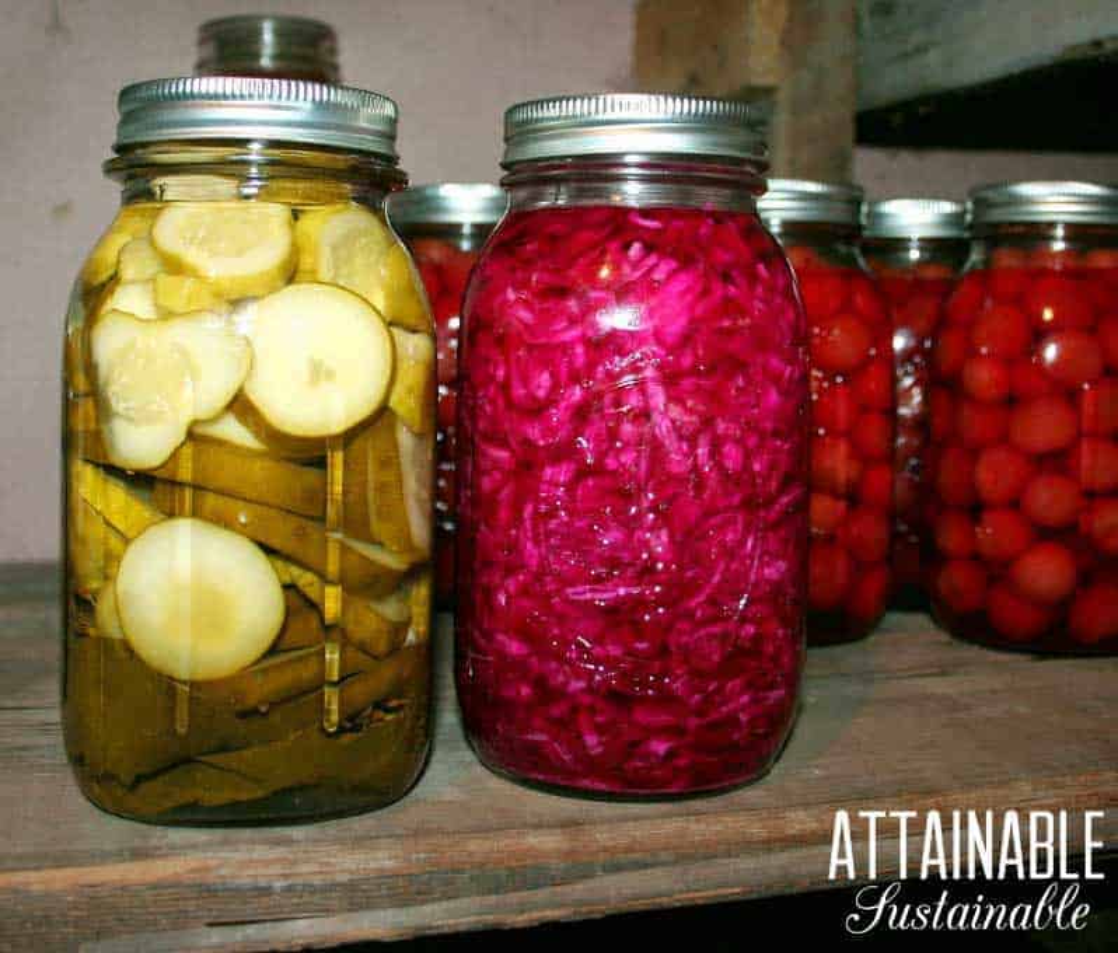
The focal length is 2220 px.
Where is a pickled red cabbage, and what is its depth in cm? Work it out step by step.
Pixel: (629, 501)
Opposite edges: (629, 791), (633, 210)
Apparent span = √((633 − 629)² + (791 − 210)²) = 581 px
True span ≈ 14.9 cm
Depth = focal length × true span / apparent span = 2220 × 14.9 / 581 = 56.9 cm
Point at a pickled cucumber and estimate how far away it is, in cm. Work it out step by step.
Pixel: (317, 360)
Opposite edges: (314, 283), (320, 436)
Apparent span = √((320 − 314)² + (436 − 283)²) = 153 px
True span ≈ 3.7 cm
Depth = focal length × true span / apparent span = 2220 × 3.7 / 153 = 53.7 cm
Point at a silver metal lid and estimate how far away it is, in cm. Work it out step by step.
Pixel: (258, 112)
Opposite edges: (118, 107), (395, 121)
Apparent span = √((395 − 118)² + (121 − 107)²) = 277 px
True span ≈ 6.8 cm
Depth = focal length × true span / apparent span = 2220 × 6.8 / 277 = 54.5 cm
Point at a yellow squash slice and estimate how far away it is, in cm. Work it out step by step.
Pixel: (198, 600)
Opposite edges: (123, 557), (271, 642)
Apparent span = √((271 − 123)² + (642 − 557)²) = 171 px
True span ≈ 4.1 cm
Depth = focal length × true span / apparent span = 2220 × 4.1 / 171 = 53.2 cm
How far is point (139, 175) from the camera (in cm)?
56.4
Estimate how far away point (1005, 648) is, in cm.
74.6
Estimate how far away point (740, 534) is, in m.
0.570
